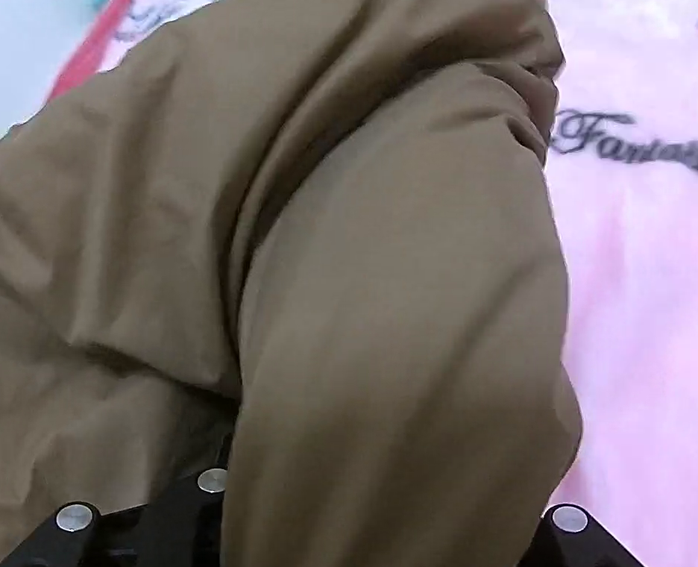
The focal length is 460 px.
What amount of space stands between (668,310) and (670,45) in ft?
0.826

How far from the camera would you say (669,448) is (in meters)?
0.195

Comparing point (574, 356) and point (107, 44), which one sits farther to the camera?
point (107, 44)

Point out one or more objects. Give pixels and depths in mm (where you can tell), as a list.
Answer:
- pink blanket (694, 259): 230 mm
- jacket (246, 229)

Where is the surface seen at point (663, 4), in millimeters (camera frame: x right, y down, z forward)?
(314, -272, 311)

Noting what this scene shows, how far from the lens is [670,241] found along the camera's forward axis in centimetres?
24.0

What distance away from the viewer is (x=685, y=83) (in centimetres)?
27.4

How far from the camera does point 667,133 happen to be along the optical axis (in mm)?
266

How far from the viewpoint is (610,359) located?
22.9cm

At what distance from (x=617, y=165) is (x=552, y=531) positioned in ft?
0.923

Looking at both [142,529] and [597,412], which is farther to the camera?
[597,412]

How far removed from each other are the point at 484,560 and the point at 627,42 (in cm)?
42.0

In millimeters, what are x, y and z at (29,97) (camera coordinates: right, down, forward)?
(-800, -479, 892)

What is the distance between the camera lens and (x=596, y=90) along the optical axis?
30.0 cm

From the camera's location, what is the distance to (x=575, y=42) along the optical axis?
1.068 feet

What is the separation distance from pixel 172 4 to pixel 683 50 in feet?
2.644

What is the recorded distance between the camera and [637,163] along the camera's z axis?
267 mm
